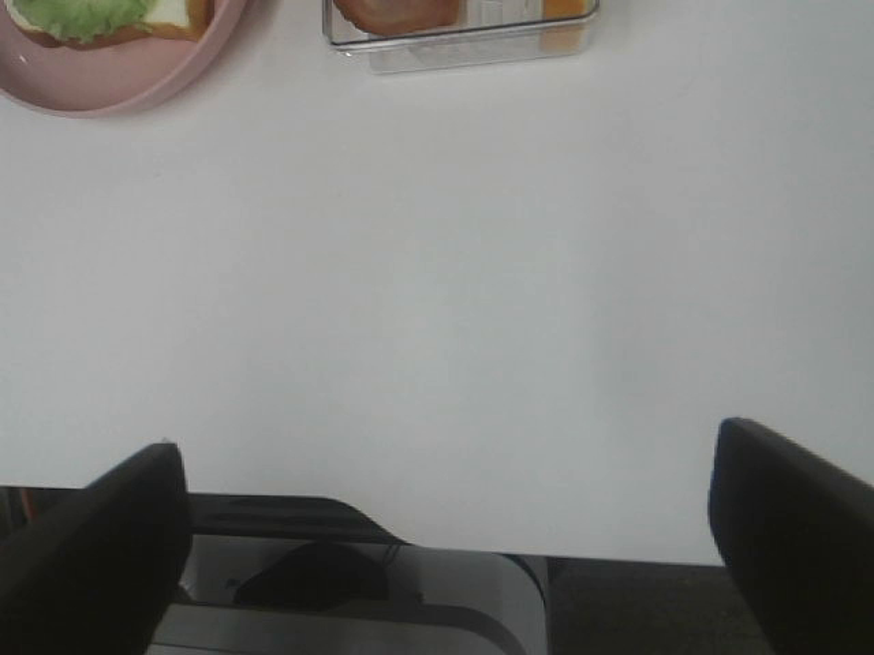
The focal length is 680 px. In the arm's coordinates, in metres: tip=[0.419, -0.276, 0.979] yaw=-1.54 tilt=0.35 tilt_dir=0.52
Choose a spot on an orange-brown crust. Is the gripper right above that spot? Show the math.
Orange-brown crust: pixel (198, 30)
Where the gripper would land: (505, 338)
Gap right in the image: about -0.177 m
Gap up in the image: about 0.170 m
Image right, in the arm's axes = (cos(yaw), sin(yaw)) = (cos(-1.54), sin(-1.54)) = (0.031, -1.000)
Image up, in the arm's axes = (-sin(yaw), cos(yaw)) = (1.000, 0.031)
Move = gap right * image right + gap up * image up = -0.177 * (0.031, -1.000) + 0.170 * (1.000, 0.031) = (0.165, 0.182) m
Goal = tip + move = (0.419, -0.276) + (0.165, 0.182) = (0.584, -0.094) m
Distance to move = sqrt(0.165^2 + 0.182^2) = 0.246 m
Lined up (within 0.02 m)? 0.246 >= 0.02, so no
